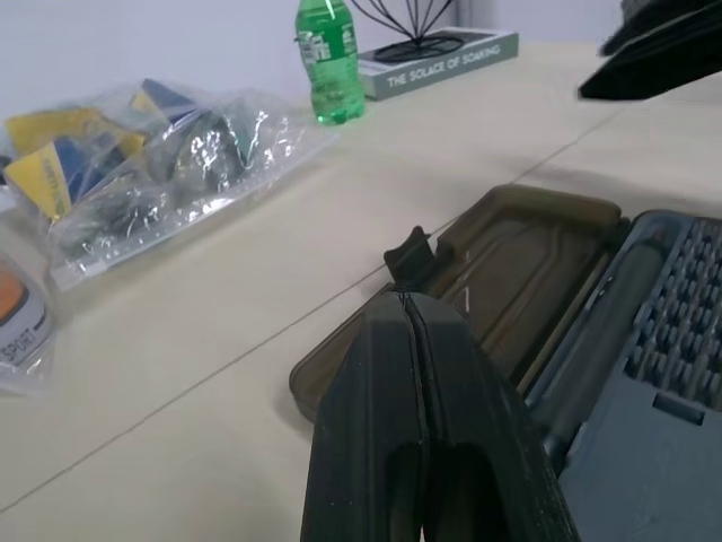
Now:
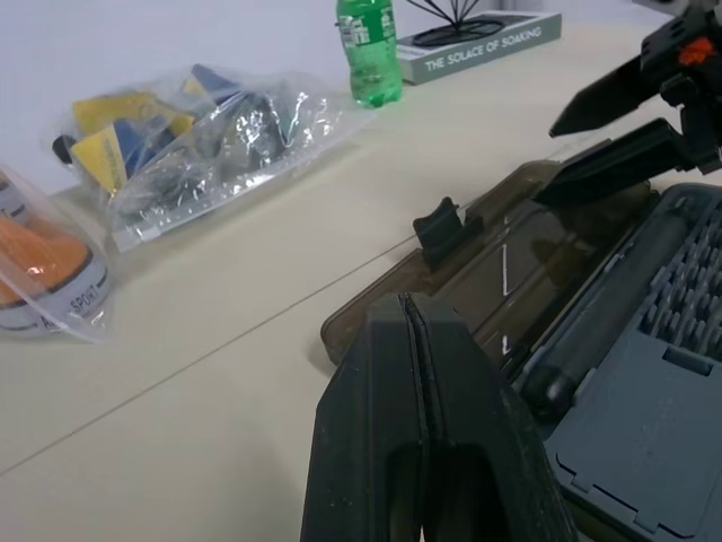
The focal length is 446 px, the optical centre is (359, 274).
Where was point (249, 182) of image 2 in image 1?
[206, 208]
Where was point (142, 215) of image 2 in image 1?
[86, 248]
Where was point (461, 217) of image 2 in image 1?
[433, 246]
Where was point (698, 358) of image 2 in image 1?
[689, 405]
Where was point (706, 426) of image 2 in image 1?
[707, 485]
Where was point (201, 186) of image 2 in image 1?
[153, 214]
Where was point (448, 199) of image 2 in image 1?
[419, 228]
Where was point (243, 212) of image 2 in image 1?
[200, 239]
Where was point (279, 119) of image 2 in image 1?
[237, 139]
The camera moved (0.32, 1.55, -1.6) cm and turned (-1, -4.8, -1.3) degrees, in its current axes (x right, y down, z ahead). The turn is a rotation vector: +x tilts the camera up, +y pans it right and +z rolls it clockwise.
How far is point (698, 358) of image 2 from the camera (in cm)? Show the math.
Same point in image 1: (689, 405)
Lens distortion: small
With the camera's turn undone = (689, 405) rotated by (1, 4.8, 1.3) degrees = (745, 414)
Shift in y = 414 - 358 = 56 px
Pixels from centre = 414 - 274 = 140 px
Depth = (focal length * move down - pixels from centre * move ahead) / shift = (446 * 1.55 - 140 * (-1.6)) / 56 = (691.3 - (-224)) / 56 = 915.3 / 56 = 16.3 cm
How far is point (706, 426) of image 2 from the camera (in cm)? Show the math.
Same point in image 1: (707, 485)
Lens distortion: small
With the camera's turn undone = (707, 485) rotated by (1, 4.8, 1.3) degrees = (763, 499)
Shift in y = 499 - 426 = 73 px
Pixels from centre = 499 - 274 = 225 px
Depth = (focal length * move down - pixels from centre * move ahead) / shift = (446 * 1.55 - 225 * (-1.6)) / 73 = (691.3 - (-360)) / 73 = 1051.3 / 73 = 14.4 cm
